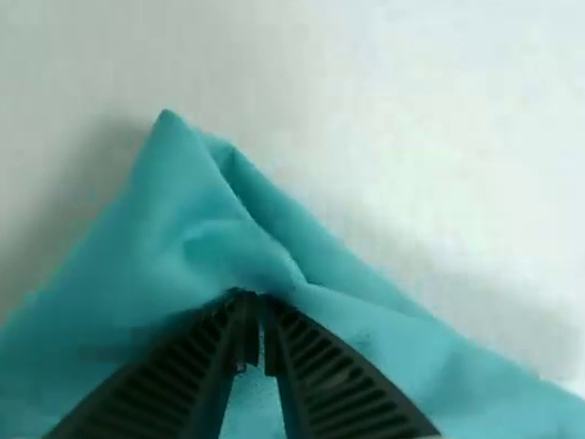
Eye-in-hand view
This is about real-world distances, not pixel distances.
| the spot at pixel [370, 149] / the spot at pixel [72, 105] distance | 83 mm. |
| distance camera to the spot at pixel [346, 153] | 144 mm. |
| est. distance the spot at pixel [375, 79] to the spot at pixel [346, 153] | 22 mm. |
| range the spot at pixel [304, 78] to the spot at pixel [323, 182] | 29 mm. |
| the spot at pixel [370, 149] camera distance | 144 mm. |
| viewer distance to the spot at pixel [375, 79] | 143 mm. |
